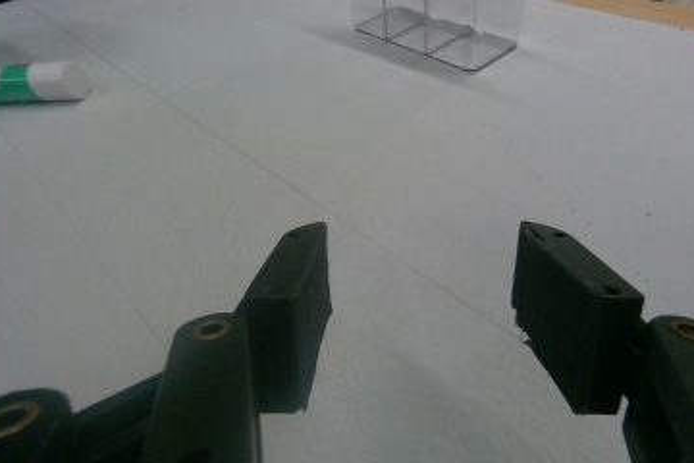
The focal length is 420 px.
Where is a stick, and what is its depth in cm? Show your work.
Position in the image: (29, 81)
Opposite edges: (33, 64), (35, 101)
Apparent size = sqrt((35 - 33)^2 + (101 - 64)^2) = 37 px
Real size ≈ 2.5 cm
Distance from the camera = focal length * real size / apparent size = 420 * 2.5 / 37 = 28.4 cm
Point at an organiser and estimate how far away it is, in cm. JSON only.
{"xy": [440, 29], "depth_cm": 29.0}
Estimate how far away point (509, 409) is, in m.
0.143
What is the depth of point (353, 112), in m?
0.271
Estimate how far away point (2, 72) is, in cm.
29.1
